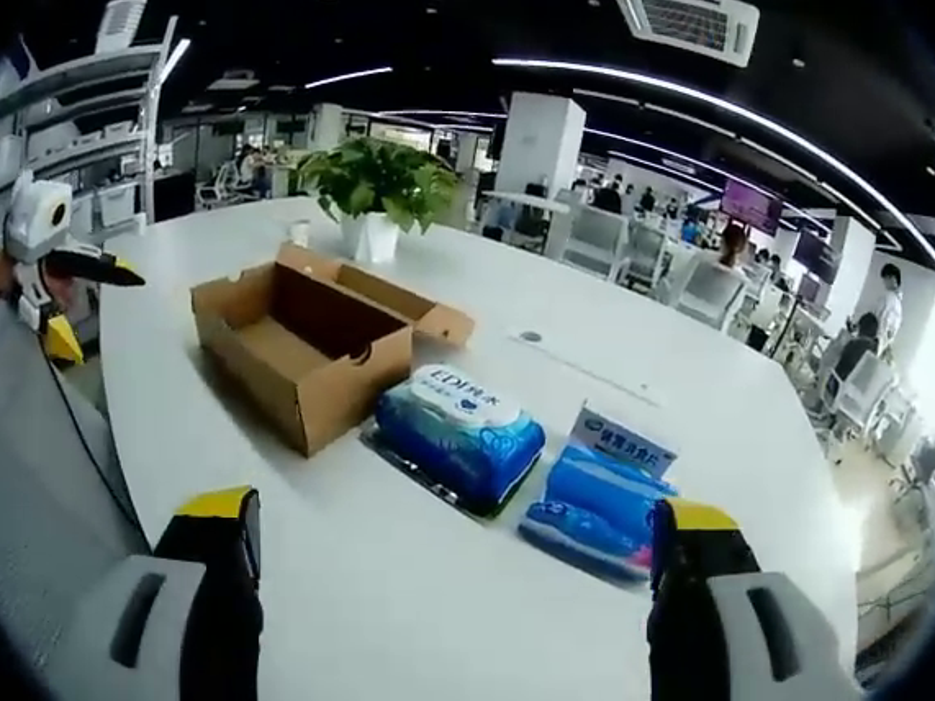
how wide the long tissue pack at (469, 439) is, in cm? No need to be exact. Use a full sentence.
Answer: Edge to edge, the long tissue pack at (469, 439) spans 11cm.
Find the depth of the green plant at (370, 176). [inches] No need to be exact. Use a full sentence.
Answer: The distance between the lens and the green plant at (370, 176) is 27in.
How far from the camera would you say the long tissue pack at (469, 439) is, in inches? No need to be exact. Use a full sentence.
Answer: Seen from the camera, the long tissue pack at (469, 439) lies at a depth of 11in.
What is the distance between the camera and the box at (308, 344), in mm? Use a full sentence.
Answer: The box at (308, 344) is at a depth of 457mm.
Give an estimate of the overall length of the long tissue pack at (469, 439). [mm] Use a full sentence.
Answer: The real-world length of the long tissue pack at (469, 439) comes to approximately 148mm.
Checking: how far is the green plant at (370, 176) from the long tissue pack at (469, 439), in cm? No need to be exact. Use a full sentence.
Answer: Going straight from the green plant at (370, 176) to the long tissue pack at (469, 439) covers 62cm.
